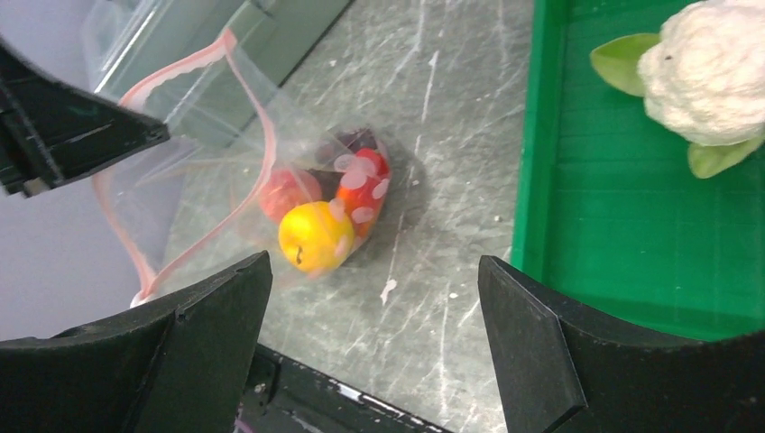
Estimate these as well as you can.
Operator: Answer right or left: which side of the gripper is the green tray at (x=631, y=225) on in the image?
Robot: right
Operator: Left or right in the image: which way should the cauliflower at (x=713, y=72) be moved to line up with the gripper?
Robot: left
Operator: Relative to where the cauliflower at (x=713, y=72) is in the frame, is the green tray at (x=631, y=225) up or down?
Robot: down
